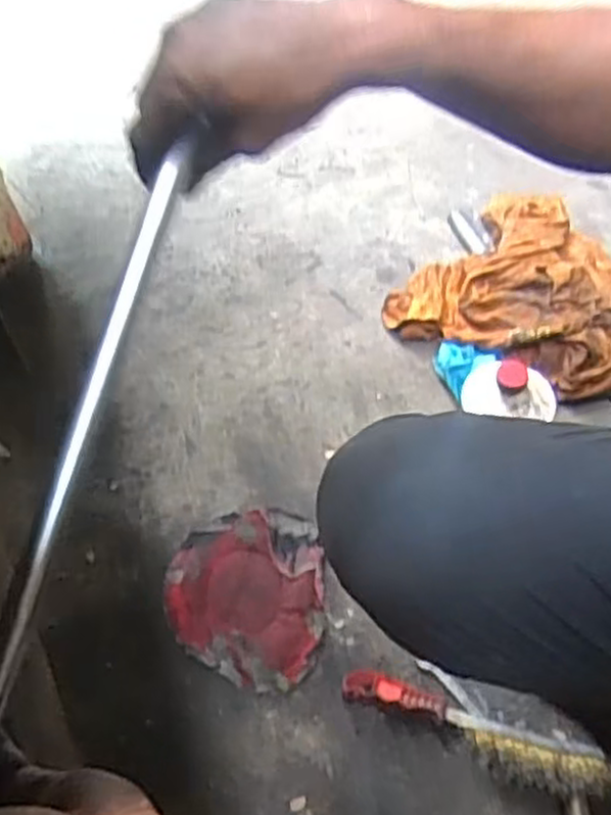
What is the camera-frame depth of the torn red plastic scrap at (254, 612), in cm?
78.8
